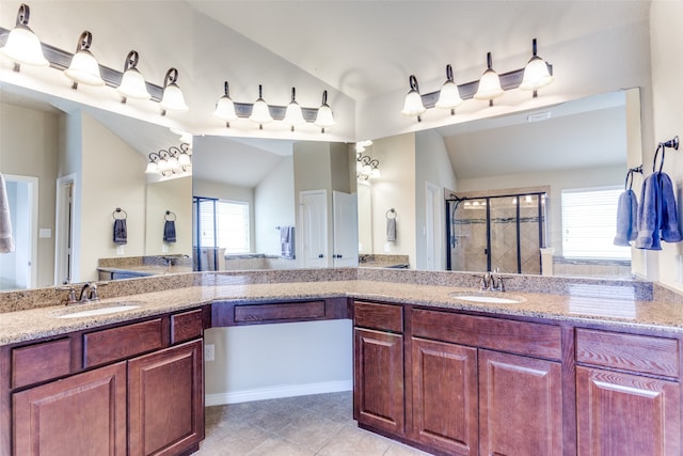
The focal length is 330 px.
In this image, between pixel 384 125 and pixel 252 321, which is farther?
pixel 384 125

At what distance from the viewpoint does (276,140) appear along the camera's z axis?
2.60 metres

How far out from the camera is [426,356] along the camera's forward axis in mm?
1780

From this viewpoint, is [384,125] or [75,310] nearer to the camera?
[75,310]

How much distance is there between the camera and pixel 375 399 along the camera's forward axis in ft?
6.46

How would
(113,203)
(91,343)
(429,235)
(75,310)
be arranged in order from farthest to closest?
(429,235)
(113,203)
(75,310)
(91,343)

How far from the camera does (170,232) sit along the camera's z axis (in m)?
2.28

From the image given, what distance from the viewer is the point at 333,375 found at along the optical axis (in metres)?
2.60

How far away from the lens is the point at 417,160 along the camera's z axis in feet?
8.35

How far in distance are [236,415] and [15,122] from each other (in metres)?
2.12

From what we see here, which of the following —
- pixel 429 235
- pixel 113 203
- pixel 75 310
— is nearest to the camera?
pixel 75 310

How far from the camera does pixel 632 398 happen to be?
1.32 m

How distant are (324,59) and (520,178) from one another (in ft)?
5.47

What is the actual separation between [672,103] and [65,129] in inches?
122

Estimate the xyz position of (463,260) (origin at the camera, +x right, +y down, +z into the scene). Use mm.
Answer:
(847, 222, 2291)

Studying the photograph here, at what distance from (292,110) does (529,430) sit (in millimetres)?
2482

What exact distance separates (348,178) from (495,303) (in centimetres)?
153

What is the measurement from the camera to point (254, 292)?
209cm

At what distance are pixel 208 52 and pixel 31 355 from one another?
209cm

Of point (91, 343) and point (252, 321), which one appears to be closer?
point (91, 343)

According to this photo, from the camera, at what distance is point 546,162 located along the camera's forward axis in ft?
6.88

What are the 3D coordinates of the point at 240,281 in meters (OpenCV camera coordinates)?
(-0.75, 0.39, 2.44)

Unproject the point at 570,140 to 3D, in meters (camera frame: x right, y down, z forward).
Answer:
(1.40, -0.54, 2.03)
